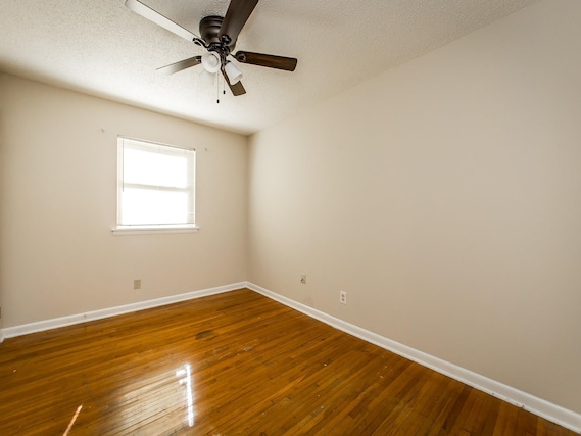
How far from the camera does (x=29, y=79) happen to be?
2501mm

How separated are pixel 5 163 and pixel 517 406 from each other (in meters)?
4.59

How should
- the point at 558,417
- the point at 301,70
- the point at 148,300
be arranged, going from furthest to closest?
the point at 148,300
the point at 301,70
the point at 558,417

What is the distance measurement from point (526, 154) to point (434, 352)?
1586 millimetres

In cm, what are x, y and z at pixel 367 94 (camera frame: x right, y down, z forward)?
(75, -121, 249)

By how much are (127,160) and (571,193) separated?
4044mm

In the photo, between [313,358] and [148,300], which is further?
[148,300]

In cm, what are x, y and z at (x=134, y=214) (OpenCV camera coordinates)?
(-197, -4, 319)

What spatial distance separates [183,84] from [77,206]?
1776 millimetres

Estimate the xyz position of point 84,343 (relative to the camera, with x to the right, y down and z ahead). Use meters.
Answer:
(-1.94, 1.18, 2.37)

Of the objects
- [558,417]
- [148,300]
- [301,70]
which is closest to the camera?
[558,417]

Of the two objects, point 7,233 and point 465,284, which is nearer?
point 465,284

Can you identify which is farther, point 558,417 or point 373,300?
point 373,300

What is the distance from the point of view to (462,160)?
190 cm

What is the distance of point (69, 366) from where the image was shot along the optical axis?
2028mm

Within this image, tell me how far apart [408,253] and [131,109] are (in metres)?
3.52

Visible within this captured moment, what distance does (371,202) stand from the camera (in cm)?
246

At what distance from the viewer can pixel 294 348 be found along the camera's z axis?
7.65 ft

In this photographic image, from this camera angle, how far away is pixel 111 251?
299 centimetres

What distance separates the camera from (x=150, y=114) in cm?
325

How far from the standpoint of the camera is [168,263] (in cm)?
343

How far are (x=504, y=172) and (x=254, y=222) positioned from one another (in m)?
3.13

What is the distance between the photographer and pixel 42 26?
1.79m
